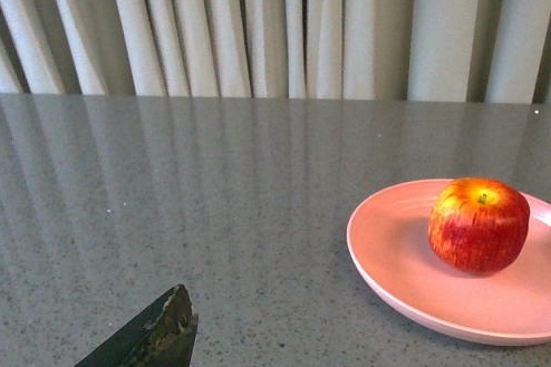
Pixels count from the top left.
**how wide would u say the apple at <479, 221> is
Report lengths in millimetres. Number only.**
67

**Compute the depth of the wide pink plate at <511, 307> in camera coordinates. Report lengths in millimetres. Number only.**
309

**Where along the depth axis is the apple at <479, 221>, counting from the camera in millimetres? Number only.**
302

